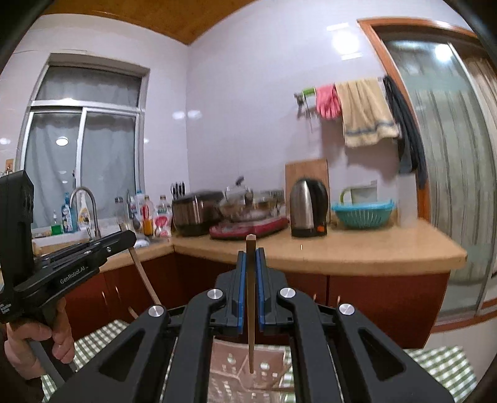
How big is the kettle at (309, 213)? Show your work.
Actual size: about 22.2 cm
Edges: (309, 178), (309, 236)
Apparent size = 236 - 178 = 58 px
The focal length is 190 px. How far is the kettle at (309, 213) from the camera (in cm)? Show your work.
Depth = focal length * actual size / apparent size = 190 * 22.2 / 58 = 72.7 cm
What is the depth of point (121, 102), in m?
1.266
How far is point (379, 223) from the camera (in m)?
0.631
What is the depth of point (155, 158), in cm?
140.4
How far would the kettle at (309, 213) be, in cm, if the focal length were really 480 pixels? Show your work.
Depth = focal length * actual size / apparent size = 480 * 22.2 / 58 = 183.7 cm
